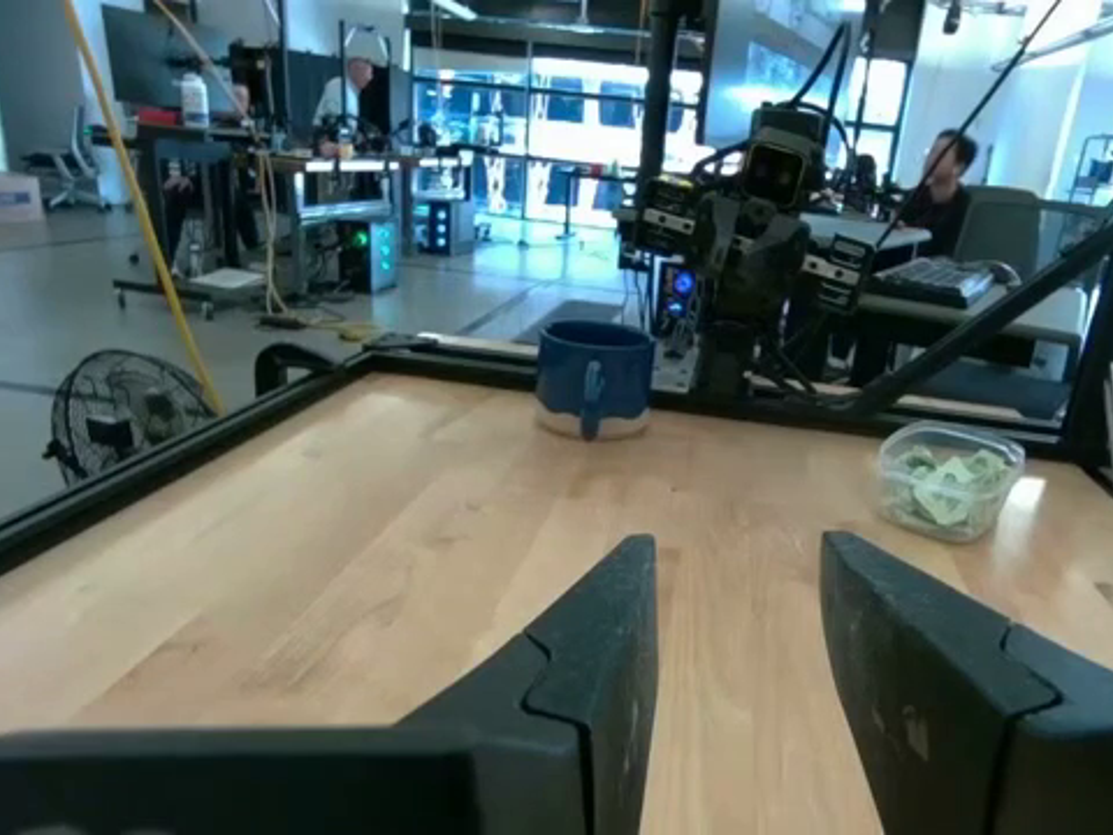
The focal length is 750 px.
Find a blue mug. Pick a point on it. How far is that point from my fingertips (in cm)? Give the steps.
Where the fingertips would meet: at (734, 556), depth ≈ 11.0 cm
Blue mug: at (594, 379), depth ≈ 62.5 cm
Forward = object depth - fingertip depth = 62.5 - 11.0 = 51.5 cm
Right of the fingertips ≈ -6.8 cm
Down from the fingertips ≈ -5.7 cm
Total distance = sqrt(forward^2 + right^2 + down^2) = sqrt(51.5^2 + (-6.8)^2 + (-5.7)^2) = 52.3 cm
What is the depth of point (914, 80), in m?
3.814
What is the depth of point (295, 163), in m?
3.736
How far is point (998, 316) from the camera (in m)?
0.713
